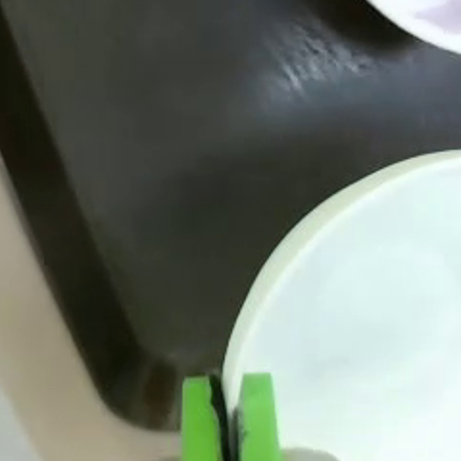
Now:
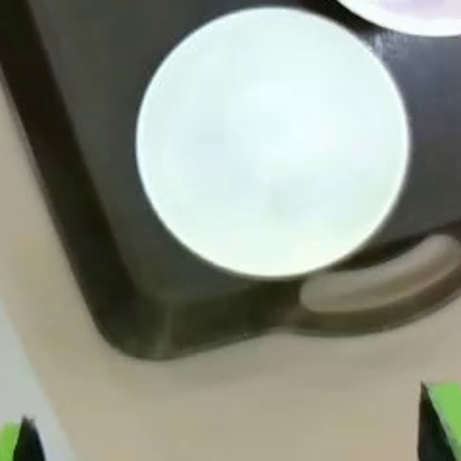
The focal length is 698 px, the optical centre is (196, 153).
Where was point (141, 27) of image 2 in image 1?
[137, 52]
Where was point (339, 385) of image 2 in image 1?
hidden
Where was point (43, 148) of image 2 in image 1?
[30, 193]
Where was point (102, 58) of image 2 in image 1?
[94, 88]
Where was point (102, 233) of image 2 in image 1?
[101, 286]
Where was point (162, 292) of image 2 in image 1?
[170, 349]
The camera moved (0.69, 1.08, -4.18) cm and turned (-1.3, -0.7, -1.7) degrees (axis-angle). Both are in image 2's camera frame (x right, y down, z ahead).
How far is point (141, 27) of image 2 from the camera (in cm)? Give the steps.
Same point in image 1: (137, 52)
Lens distortion: small
Corrected for the turn = (137, 52) rotated by (1.3, 0.7, 1.7) degrees = (149, 34)
Shift in x = 149 − 141 = 8 px, too small to triangulate
Depth by eye ≈ 33.5 cm
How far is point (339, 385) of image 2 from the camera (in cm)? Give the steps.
Same point in image 1: hidden, so can't triangulate
Depth by eye ≈ 35.8 cm
